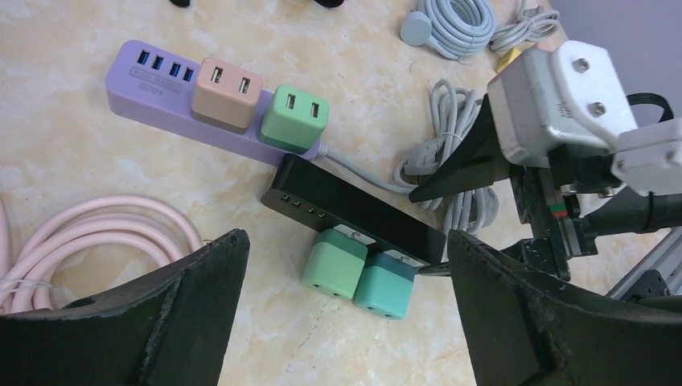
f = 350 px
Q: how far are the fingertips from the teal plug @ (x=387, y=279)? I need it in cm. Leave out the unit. 15.1
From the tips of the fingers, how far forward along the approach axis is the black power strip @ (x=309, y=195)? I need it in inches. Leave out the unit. 3.2
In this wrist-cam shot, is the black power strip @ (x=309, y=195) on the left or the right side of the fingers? left
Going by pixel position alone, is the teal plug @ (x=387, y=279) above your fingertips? no
